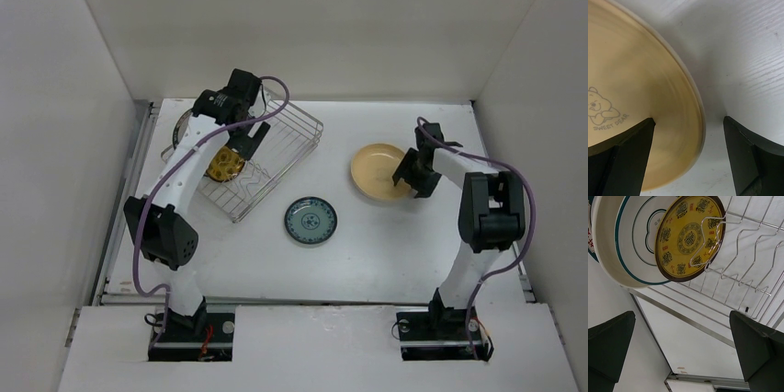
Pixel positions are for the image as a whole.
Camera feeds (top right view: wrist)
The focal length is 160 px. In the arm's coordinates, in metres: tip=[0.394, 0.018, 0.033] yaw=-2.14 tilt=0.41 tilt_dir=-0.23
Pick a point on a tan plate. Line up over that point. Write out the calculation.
Tan plate: at (624, 81)
Spot straight below the gripper: (688, 120)
Gap right in the picture ~ -0.051 m
Gap up in the picture ~ 0.039 m
Picture right, in the arm's axes = (cos(yaw), sin(yaw)) = (cos(-2.14), sin(-2.14)) = (-0.539, -0.842)
Picture up, in the arm's axes = (-sin(yaw), cos(yaw)) = (0.842, -0.539)
Move = gap right * picture right + gap up * picture up = -0.051 * (-0.539, -0.842) + 0.039 * (0.842, -0.539) = (0.060, 0.022) m
New position = tip + move = (0.394, 0.018) + (0.060, 0.022) = (0.454, 0.040) m
Length of the move = sqrt(0.060**2 + 0.022**2) = 0.064 m
Lined up already (within 0.02 m)? 0.064 >= 0.02, so no
